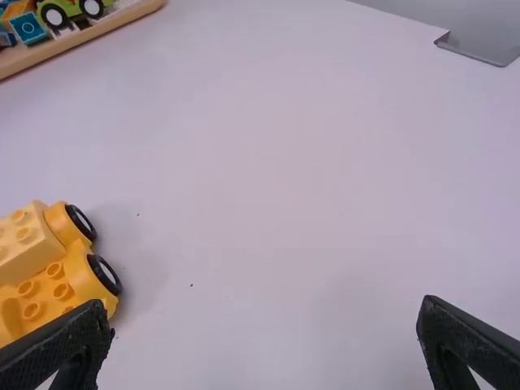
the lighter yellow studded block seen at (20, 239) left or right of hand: left
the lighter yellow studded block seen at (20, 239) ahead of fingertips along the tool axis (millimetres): 71
